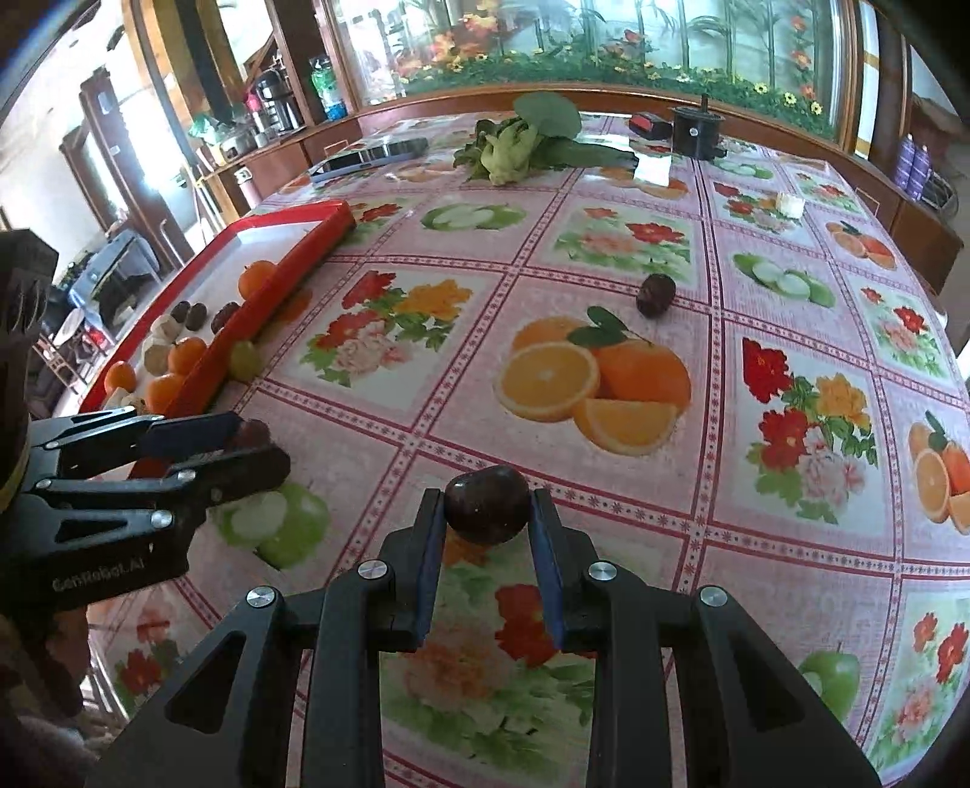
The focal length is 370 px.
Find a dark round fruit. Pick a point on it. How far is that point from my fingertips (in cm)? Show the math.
Where the fingertips would meet: pixel (485, 506), depth ≈ 12.9 cm
Dark round fruit: pixel (487, 505), depth ≈ 11.1 cm
Ahead = object depth − fingertip depth = 11.1 − 12.9 = -1.8 cm
Right of the fingertips ≈ 0.1 cm
Down from the fingertips ≈ -0.6 cm
Straight-line distance = √(ahead² + right² + down²) = √((-1.8)² + 0.1² + (-0.6)²) = 1.9 cm
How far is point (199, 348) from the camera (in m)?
0.208
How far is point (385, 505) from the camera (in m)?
0.143
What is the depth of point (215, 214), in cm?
152.0
